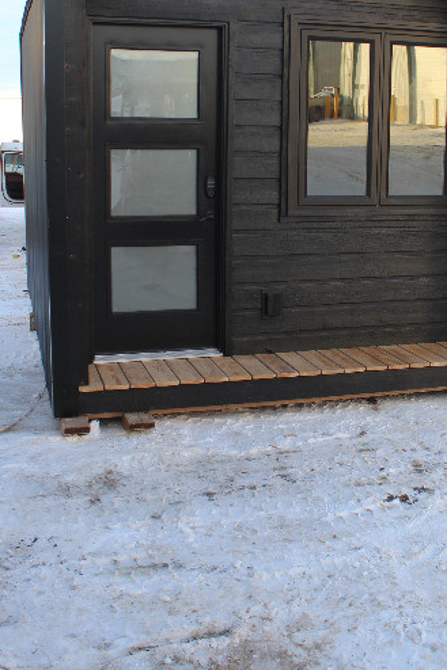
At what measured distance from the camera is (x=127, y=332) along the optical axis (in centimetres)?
524

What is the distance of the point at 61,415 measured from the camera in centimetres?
466

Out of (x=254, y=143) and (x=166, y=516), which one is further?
(x=254, y=143)

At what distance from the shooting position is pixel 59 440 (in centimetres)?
452

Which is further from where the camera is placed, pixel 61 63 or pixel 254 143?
pixel 254 143

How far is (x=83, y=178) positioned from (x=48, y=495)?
165cm

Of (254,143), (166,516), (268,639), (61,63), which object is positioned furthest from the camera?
(254,143)

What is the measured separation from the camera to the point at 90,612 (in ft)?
9.52

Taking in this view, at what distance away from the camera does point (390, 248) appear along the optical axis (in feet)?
17.6

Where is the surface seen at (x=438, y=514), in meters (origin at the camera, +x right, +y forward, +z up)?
(0.90, 3.59, -0.76)

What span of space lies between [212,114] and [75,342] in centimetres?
160

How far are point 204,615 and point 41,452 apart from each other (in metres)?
1.73

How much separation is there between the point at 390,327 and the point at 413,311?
190mm

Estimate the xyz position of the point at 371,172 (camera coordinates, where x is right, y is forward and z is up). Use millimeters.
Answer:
(934, 5248, 1025)

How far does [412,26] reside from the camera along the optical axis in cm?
510

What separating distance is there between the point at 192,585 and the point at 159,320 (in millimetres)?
2414

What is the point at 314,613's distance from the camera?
287 centimetres

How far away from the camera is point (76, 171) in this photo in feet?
14.5

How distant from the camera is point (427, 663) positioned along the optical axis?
8.53 ft

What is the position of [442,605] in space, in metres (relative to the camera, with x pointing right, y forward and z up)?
(0.74, 2.90, -0.91)

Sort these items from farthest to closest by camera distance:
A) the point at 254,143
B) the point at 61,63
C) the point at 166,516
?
1. the point at 254,143
2. the point at 61,63
3. the point at 166,516

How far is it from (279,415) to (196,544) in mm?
1648
